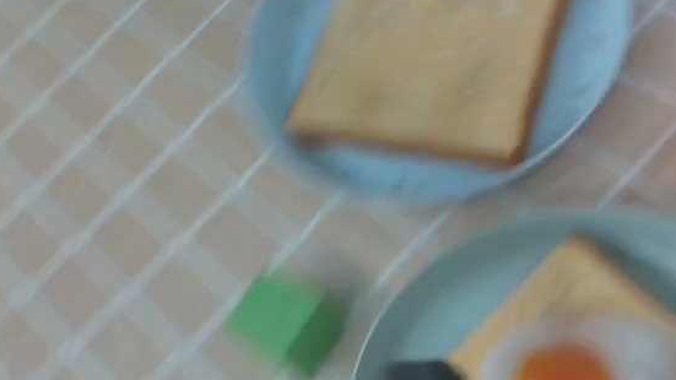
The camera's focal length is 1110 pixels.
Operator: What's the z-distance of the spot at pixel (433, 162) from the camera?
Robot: About 53.6 cm from the camera.
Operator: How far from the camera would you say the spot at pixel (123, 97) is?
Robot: Approximately 62.9 cm.
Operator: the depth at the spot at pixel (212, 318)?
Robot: 54.2 cm from the camera.
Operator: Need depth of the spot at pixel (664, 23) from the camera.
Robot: 53.8 cm or so.
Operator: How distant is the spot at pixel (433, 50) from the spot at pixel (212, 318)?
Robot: I'd say 16.8 cm.
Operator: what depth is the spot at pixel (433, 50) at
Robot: It's 54.6 cm away.
